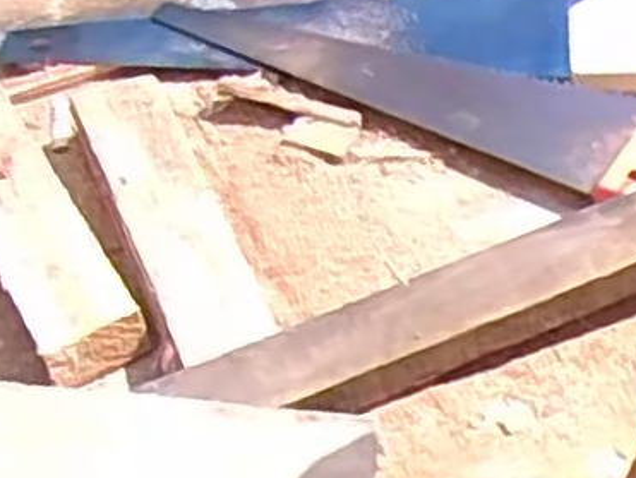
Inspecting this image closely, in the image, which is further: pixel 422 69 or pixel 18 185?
pixel 422 69

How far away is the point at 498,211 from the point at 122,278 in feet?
0.767

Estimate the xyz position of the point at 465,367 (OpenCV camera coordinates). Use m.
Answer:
(0.080, 0.070, 0.646)

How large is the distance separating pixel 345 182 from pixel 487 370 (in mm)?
165

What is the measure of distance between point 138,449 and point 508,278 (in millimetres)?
214

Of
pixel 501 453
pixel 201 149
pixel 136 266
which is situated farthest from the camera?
pixel 201 149

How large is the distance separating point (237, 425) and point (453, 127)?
0.293m

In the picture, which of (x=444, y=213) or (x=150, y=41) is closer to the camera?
(x=444, y=213)

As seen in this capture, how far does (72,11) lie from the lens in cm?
91.1

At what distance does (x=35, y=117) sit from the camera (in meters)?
0.829

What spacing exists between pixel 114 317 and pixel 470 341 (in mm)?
193

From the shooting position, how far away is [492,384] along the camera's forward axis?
655mm

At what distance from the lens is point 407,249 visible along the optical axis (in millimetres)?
719

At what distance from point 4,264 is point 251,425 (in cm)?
20.3

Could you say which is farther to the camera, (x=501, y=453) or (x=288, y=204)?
(x=288, y=204)

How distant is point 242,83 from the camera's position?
2.682ft

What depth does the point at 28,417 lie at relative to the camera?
581 millimetres

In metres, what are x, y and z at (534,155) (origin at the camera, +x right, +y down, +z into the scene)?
(0.137, -0.053, 0.758)

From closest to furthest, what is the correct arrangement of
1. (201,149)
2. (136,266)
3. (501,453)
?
(501,453)
(136,266)
(201,149)

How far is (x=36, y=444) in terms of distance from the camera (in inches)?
22.58

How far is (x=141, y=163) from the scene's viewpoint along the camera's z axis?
0.728 metres

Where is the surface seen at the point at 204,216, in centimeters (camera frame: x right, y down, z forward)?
(-6.6, -1.3, 70.0)

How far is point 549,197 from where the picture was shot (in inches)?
29.01
